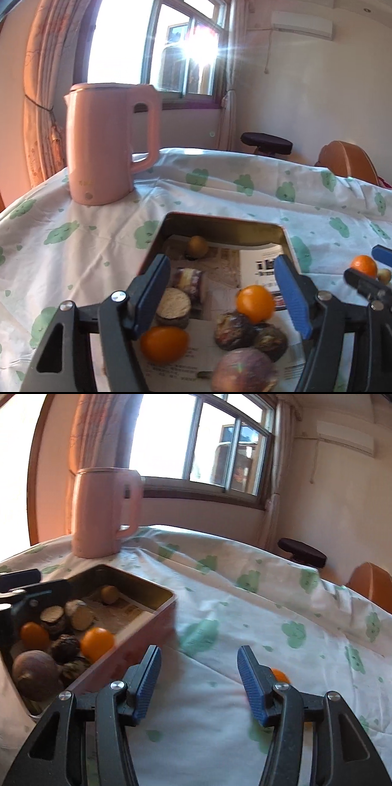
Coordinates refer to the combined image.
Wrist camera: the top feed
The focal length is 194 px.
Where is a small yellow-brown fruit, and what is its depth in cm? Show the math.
Position in the image: (197, 244)
Endpoints: (190, 255), (204, 238)
Span in pixels = sqrt((204 - 190)^2 + (255 - 238)^2) = 22 px
Real span: about 2.6 cm
Distance = focal length * real span / span in pixels = 194 * 2.6 / 22 = 22.9 cm
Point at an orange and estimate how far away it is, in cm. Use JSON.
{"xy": [255, 303], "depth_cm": 15.3}
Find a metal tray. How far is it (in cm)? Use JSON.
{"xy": [221, 220], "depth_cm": 23.6}
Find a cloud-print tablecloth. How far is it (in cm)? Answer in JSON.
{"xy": [78, 244], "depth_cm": 20.9}
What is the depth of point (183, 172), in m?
0.387
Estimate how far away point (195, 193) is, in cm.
36.1
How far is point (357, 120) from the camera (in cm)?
180.7
